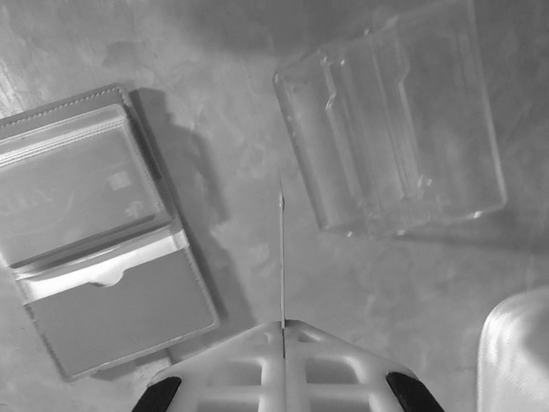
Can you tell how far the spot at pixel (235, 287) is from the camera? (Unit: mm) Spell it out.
Two hundred twenty-one millimetres
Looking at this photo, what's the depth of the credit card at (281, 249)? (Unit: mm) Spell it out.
Two hundred twenty millimetres
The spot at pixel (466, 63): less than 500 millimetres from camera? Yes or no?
Yes
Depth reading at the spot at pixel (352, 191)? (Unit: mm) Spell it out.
Two hundred twenty-one millimetres
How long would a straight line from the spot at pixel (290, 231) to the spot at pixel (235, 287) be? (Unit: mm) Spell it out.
Fifty-two millimetres
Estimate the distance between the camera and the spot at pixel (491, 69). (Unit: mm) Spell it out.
Two hundred nineteen millimetres
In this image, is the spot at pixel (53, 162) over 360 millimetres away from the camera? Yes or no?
No
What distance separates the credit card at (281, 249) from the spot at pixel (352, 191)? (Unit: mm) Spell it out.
Sixty millimetres
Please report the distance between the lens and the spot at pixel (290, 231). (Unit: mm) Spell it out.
Two hundred twenty millimetres
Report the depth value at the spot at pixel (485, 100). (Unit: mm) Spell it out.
Two hundred twenty-two millimetres
